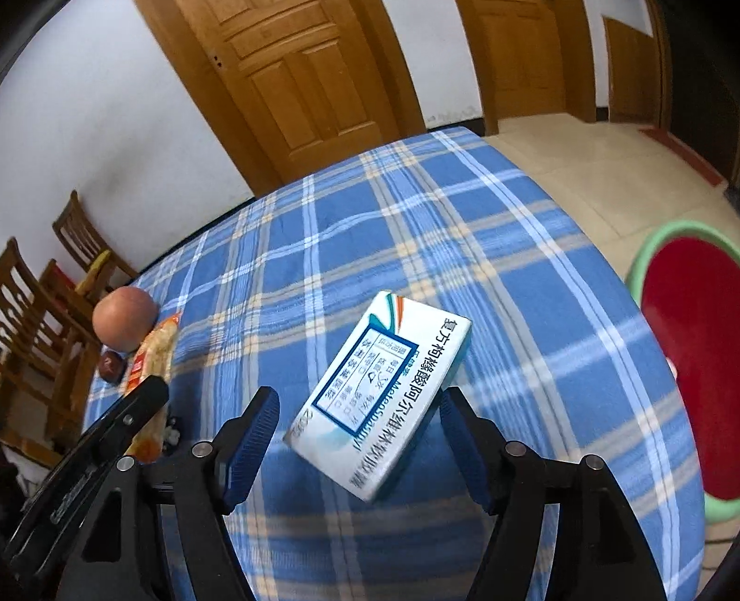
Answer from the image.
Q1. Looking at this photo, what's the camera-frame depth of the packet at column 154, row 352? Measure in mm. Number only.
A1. 138

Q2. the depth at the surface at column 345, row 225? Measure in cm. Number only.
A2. 22

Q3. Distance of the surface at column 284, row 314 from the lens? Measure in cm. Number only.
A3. 19

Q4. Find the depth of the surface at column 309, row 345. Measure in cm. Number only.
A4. 16

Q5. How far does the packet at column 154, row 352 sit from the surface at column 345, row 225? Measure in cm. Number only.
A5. 16

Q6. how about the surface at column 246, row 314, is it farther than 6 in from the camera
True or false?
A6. True

